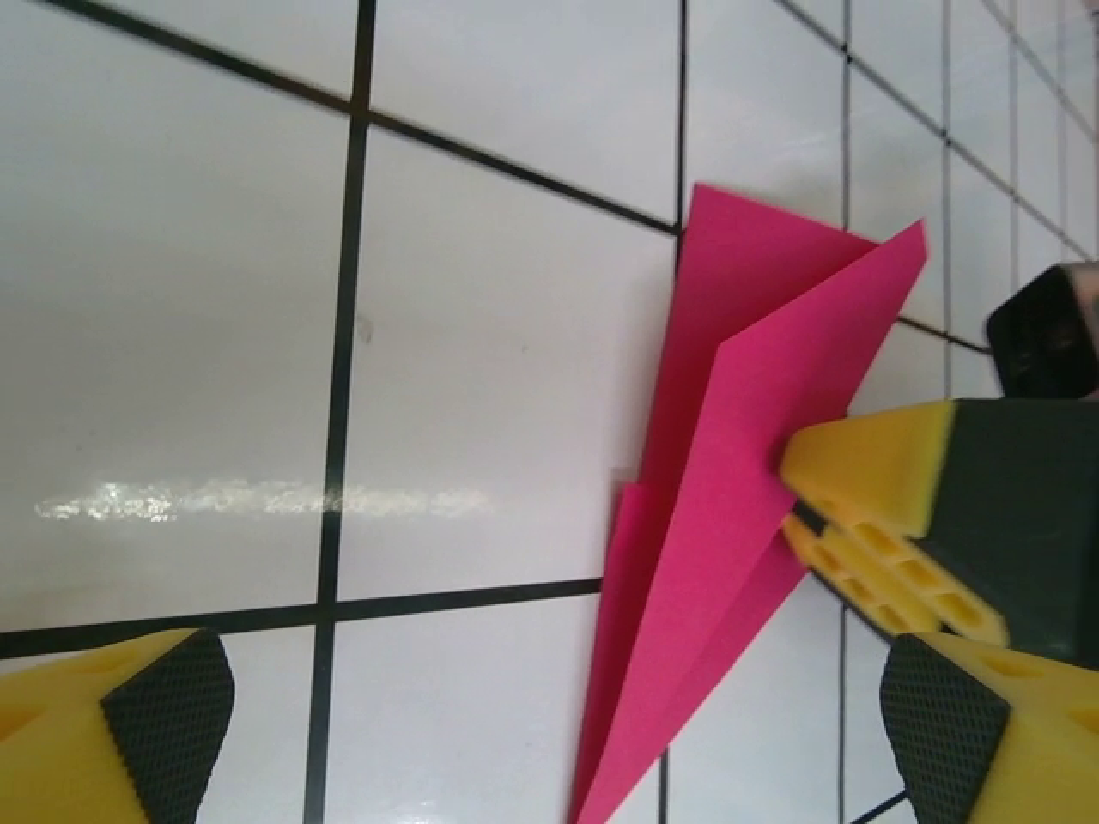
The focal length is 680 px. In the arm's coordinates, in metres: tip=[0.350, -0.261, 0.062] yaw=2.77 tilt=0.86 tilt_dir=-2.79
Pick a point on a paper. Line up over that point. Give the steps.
Paper: pixel (715, 496)
Spot straight below the gripper: (373, 599)
Gap right in the picture: about 0.085 m
Gap up in the picture: about 0.018 m
Picture right, in the arm's axes = (cos(yaw), sin(yaw)) = (cos(2.77), sin(2.77)) = (-0.932, 0.363)
Picture up, in the arm's axes = (-sin(yaw), cos(yaw)) = (-0.363, -0.932)
Move = gap right * picture right + gap up * picture up = 0.085 * (-0.932, 0.363) + 0.018 * (-0.363, -0.932) = (-0.086, 0.014) m
Goal = tip + move = (0.350, -0.261) + (-0.086, 0.014) = (0.264, -0.247) m
Distance to move = sqrt((-0.086)^2 + 0.014^2) = 0.087 m
Already lined up (within 0.02 m)? 0.087 >= 0.02, so no
